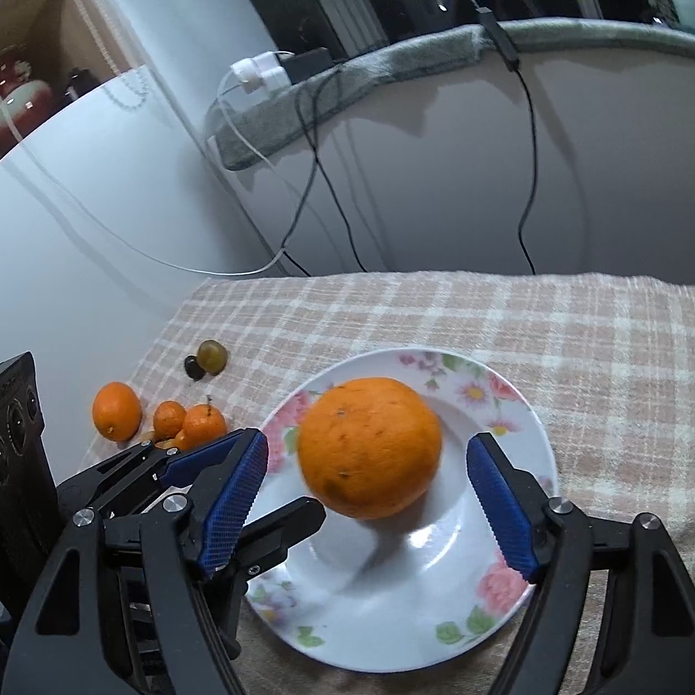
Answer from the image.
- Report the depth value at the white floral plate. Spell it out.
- thirteen centimetres
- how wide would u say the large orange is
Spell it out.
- seven centimetres
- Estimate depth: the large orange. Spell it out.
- fourteen centimetres
